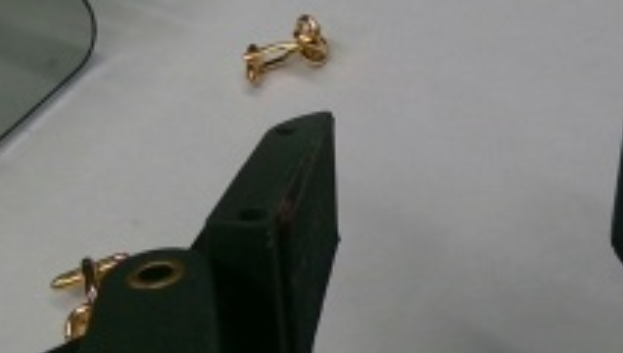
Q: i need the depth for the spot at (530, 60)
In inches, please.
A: 7 inches
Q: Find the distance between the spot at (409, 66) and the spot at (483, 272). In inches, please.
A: 3 inches
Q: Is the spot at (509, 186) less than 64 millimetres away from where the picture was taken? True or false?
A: false
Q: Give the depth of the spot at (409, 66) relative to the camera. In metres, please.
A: 0.18 metres
